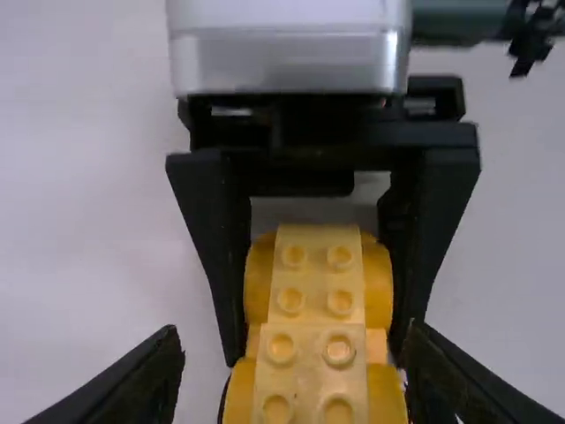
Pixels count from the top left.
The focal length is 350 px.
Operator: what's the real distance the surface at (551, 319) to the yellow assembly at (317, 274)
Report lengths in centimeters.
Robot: 11.0 centimetres
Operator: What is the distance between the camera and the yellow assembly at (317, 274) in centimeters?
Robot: 12.2 centimetres
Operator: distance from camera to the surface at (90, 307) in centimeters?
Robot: 16.4 centimetres
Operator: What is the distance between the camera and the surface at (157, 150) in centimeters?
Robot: 22.6 centimetres
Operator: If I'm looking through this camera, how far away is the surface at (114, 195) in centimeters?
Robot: 20.5 centimetres
